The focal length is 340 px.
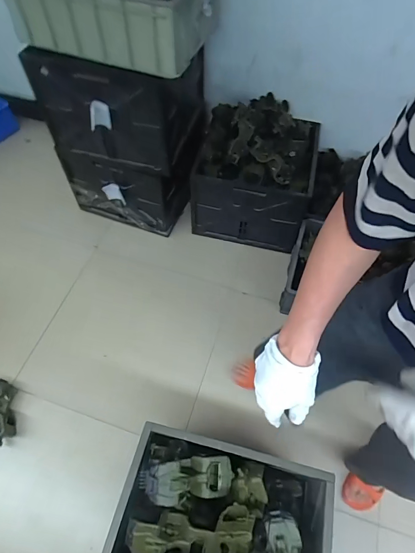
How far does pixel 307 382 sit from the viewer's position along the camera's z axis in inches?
16.29

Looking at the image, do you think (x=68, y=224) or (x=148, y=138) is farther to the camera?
(x=68, y=224)

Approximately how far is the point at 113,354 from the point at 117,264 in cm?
41.5

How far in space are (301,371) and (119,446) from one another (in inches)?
33.73

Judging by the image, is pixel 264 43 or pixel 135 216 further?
pixel 135 216

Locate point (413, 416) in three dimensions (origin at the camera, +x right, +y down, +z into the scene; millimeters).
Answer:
(219, 149, 361)

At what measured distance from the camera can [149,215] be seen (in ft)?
4.499

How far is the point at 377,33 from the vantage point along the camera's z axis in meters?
1.028

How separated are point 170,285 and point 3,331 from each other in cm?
63.9

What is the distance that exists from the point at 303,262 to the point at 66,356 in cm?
86.8

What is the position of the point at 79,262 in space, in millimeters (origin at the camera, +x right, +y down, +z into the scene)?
(-533, -58, 1420)

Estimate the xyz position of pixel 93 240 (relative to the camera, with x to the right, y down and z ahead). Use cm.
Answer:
(-49.2, -15.7, 146.8)

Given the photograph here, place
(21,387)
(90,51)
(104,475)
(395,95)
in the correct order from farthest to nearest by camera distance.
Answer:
1. (395,95)
2. (21,387)
3. (104,475)
4. (90,51)

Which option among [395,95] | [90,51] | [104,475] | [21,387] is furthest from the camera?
[395,95]

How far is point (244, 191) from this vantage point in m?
1.176

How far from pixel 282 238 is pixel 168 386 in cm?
69.9

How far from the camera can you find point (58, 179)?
66.54 inches

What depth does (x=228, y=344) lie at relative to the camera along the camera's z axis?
3.987 feet

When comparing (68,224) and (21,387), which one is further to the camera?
(68,224)

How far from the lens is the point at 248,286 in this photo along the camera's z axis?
133.3cm

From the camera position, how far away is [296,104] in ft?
4.314

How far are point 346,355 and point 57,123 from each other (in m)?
1.074

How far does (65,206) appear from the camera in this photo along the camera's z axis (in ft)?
4.771
